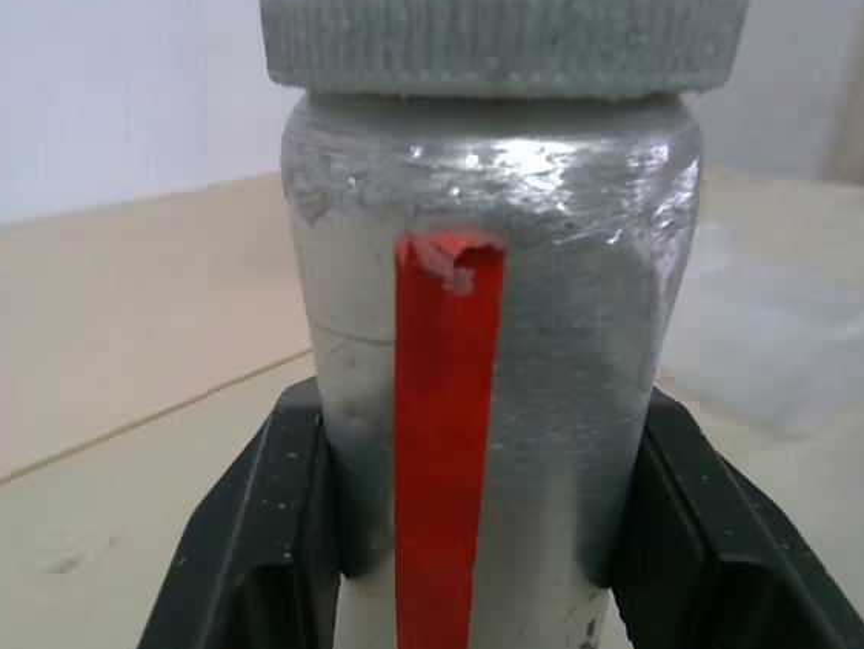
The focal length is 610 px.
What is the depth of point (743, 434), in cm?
21.5
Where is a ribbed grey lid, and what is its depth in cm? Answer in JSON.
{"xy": [608, 40], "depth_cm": 5.2}
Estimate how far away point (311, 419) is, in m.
0.075
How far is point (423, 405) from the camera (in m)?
0.058
